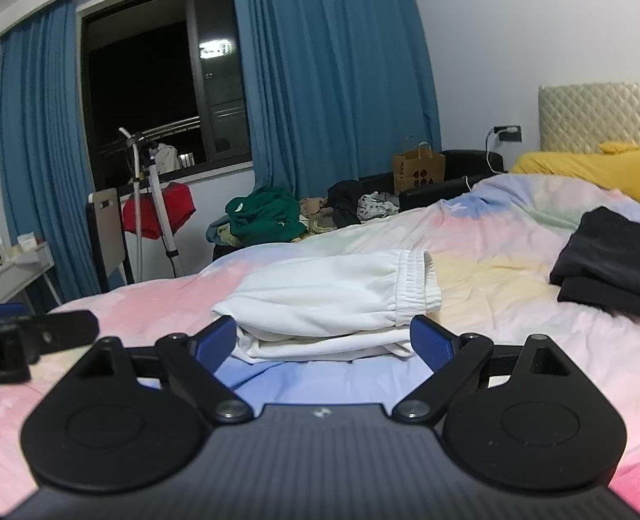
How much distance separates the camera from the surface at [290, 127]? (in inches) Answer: Somewhere near 73.3 inches.
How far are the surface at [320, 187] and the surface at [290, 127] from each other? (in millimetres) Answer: 450 millimetres or so.
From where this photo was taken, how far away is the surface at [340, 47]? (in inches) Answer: Looks like 69.4 inches.
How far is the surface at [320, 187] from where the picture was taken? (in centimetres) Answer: The depth is 205.3 centimetres.
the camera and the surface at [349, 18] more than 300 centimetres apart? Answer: no
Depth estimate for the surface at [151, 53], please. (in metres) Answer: Somewhere near 1.742 metres.
